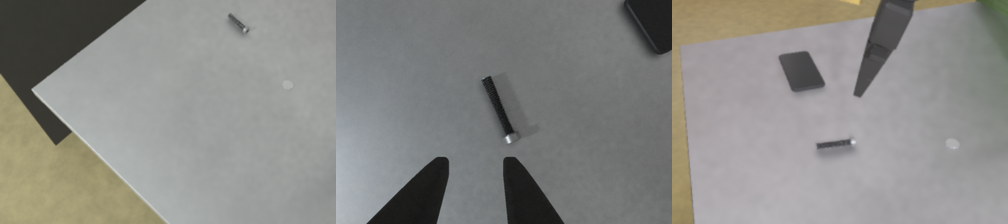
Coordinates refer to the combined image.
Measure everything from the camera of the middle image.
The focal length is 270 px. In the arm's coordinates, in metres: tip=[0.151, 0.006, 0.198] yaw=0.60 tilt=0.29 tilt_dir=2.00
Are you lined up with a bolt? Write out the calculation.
Bolt: at (500, 112)
Going straight down, the gripper lands at: (474, 146)
Offset right in the image: about 0.025 m
Offset up in the image: about 0.035 m
Image right, in the arm's axes = (cos(yaw), sin(yaw)) = (cos(0.60), sin(0.60)) = (0.825, 0.565)
Image up, in the arm's axes = (-sin(yaw), cos(yaw)) = (-0.565, 0.825)
Move = offset right * image right + offset up * image up = 0.025 * (0.825, 0.565) + 0.035 * (-0.565, 0.825) = (0.001, 0.043) m
New position = tip + move = (0.151, 0.006) + (0.001, 0.043) = (0.152, 0.049) m
Length of the move = sqrt(0.001^2 + 0.043^2) = 0.043 m
Lined up (within 0.02 m)? 0.043 >= 0.02, so no
